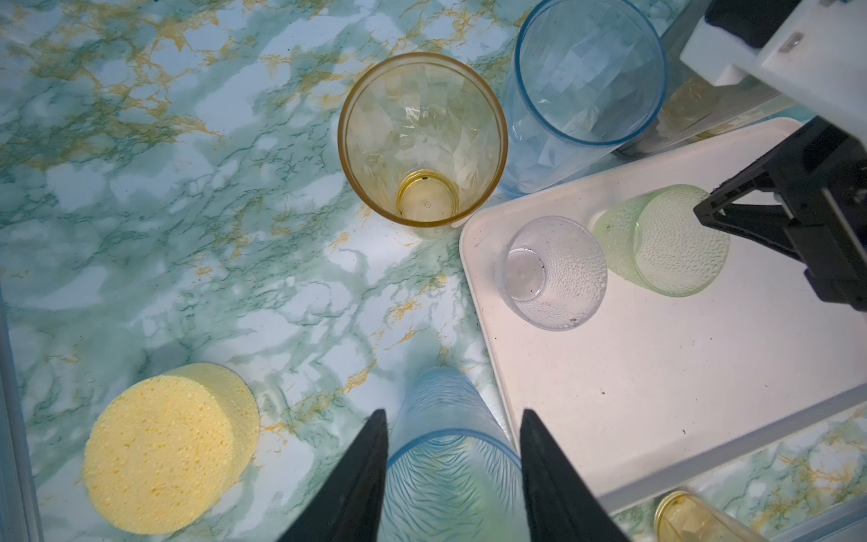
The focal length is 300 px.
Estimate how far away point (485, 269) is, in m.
0.282
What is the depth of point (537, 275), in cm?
28.4
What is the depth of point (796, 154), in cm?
14.2
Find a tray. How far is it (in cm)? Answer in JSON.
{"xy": [669, 386], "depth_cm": 28.5}
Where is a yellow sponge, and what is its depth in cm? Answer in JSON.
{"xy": [170, 448], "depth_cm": 22.1}
